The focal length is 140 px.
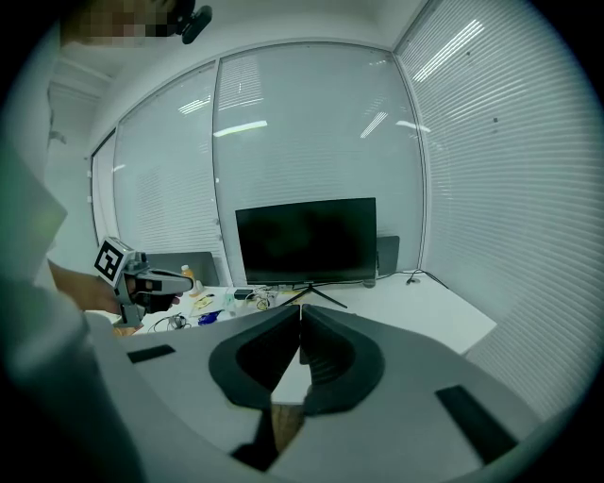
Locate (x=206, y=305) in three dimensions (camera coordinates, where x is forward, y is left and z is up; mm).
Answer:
(569, 465, -315)

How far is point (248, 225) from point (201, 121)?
0.767m

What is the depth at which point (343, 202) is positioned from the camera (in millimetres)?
555

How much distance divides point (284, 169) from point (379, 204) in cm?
54.9

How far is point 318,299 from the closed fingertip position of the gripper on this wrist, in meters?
0.610

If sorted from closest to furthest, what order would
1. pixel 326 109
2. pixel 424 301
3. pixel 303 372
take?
1. pixel 303 372
2. pixel 424 301
3. pixel 326 109

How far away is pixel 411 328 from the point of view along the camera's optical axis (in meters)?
0.402

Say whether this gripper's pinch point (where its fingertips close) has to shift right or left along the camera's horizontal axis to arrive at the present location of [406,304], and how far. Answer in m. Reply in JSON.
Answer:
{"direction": "right", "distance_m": 0.473}

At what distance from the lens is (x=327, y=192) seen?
0.716 meters

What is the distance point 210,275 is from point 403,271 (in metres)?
1.236

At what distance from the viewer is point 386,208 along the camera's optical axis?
73.2 centimetres

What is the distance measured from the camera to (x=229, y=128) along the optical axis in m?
0.632

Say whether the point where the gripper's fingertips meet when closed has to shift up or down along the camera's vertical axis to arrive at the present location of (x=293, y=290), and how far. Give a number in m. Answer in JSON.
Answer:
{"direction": "down", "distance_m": 0.225}

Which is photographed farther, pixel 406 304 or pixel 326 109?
pixel 326 109

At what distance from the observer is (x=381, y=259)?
0.753 metres

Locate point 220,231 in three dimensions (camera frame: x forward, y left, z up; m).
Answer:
(0.751, 0.477, 0.044)

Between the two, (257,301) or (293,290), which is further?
(293,290)

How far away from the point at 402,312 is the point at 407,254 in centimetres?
44.6

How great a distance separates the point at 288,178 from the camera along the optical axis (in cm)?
70.1

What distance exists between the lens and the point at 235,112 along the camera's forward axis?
1.999 ft

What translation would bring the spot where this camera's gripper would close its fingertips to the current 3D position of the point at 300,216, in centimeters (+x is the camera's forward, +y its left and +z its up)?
(47.1, 0.5, 14.6)

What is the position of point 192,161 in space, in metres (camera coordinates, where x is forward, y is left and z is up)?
(0.665, 0.668, 0.465)

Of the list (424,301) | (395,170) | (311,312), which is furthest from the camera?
(395,170)

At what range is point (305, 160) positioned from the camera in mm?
680

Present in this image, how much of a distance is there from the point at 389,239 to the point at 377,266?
16.9 cm

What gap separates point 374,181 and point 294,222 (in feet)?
1.636
